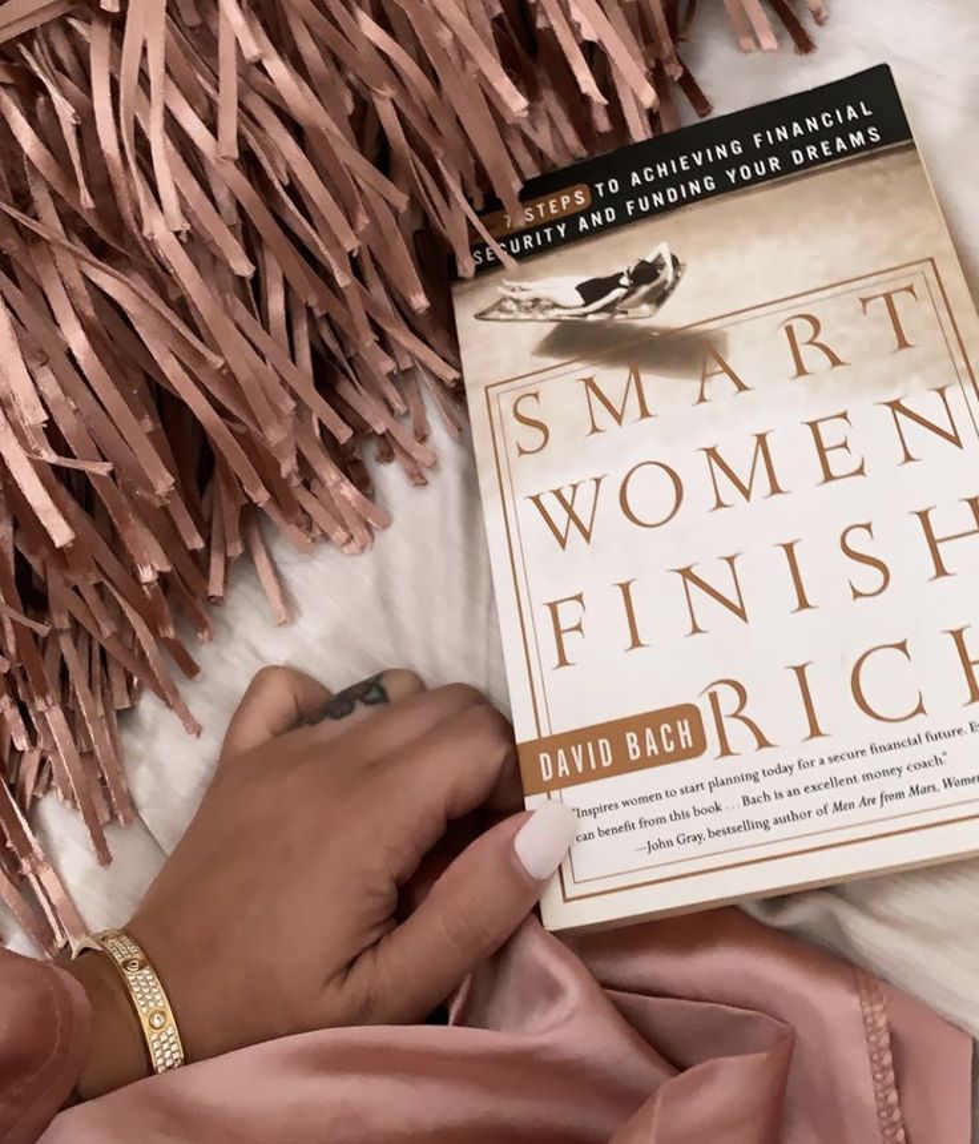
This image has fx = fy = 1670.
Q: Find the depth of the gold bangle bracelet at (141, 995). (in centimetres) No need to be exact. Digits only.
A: 48
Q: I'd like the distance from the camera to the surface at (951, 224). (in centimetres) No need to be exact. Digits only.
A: 50
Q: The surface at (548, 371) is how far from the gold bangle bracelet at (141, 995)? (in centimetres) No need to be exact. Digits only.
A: 22
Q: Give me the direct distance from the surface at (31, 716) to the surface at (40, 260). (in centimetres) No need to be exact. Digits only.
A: 15
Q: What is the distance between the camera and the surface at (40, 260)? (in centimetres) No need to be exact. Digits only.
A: 49
